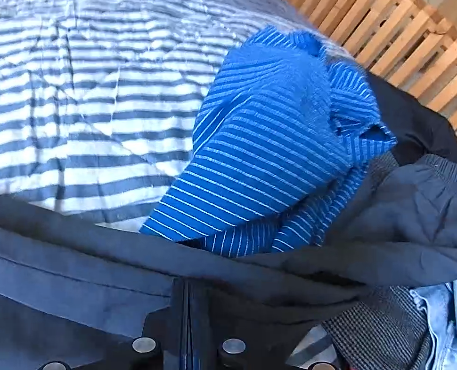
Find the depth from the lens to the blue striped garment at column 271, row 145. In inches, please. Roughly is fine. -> It's 5 inches away.
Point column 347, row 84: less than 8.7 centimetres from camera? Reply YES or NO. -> NO.
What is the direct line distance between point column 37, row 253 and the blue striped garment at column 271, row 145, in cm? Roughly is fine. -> Roughly 12 centimetres in a straight line.
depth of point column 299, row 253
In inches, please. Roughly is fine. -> It's about 6 inches away.
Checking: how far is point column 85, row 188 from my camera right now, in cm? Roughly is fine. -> I'd estimate 16 centimetres.
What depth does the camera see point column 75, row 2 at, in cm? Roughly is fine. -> It's 29 centimetres away.
